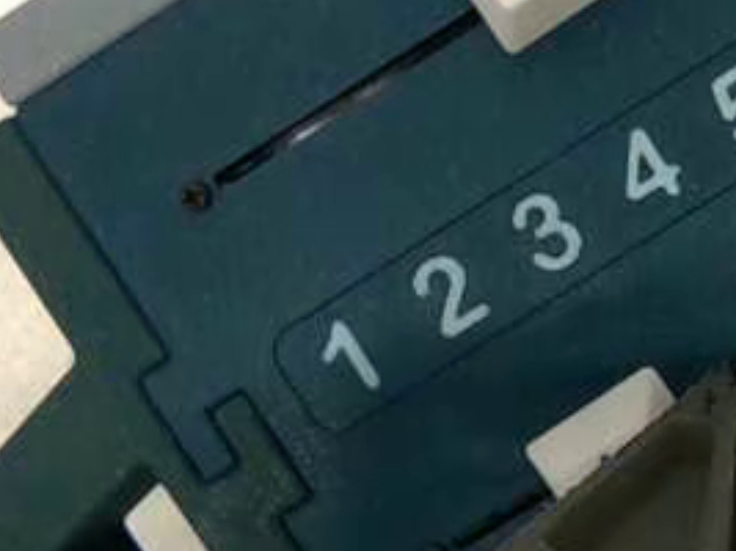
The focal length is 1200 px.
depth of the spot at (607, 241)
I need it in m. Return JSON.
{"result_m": 0.149}

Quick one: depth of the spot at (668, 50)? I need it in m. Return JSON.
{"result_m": 0.146}

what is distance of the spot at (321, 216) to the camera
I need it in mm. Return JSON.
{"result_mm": 157}

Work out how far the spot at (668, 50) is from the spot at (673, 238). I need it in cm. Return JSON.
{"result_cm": 2.4}

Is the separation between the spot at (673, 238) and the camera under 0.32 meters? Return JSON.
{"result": true}

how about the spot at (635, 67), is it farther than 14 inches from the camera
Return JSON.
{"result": false}

